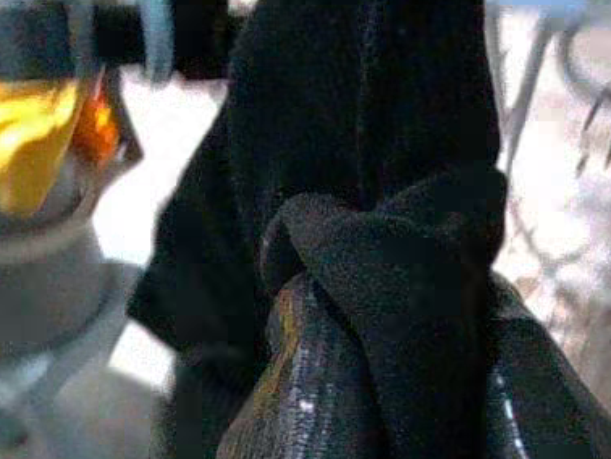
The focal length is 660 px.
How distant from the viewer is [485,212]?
0.084 m

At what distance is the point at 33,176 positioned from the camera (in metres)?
0.678

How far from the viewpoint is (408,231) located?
0.217 feet

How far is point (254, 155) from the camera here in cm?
11.7

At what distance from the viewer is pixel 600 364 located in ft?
3.308

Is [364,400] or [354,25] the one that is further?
[354,25]

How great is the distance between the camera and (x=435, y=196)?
85mm

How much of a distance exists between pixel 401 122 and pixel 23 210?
0.667 m

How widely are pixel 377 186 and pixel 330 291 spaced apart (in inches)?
1.39

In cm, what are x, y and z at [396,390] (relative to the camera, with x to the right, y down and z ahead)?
(0.8, 1.4, 5.7)

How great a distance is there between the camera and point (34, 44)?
0.311 metres

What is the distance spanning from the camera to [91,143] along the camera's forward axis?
854mm

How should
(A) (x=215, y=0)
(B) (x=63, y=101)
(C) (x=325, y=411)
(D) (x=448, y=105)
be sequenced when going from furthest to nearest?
(B) (x=63, y=101) → (A) (x=215, y=0) → (D) (x=448, y=105) → (C) (x=325, y=411)

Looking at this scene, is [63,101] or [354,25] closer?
[354,25]

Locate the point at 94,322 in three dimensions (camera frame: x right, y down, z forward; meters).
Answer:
(-0.284, 0.126, 0.887)

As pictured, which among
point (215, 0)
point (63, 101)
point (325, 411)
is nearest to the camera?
point (325, 411)

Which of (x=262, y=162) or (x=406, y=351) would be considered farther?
(x=262, y=162)

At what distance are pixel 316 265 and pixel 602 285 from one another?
117.7 centimetres

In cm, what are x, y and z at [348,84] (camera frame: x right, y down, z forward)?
(0.7, -2.3, 10.3)

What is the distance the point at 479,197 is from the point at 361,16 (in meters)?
0.035

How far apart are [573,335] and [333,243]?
1103 millimetres

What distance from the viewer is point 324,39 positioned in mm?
105
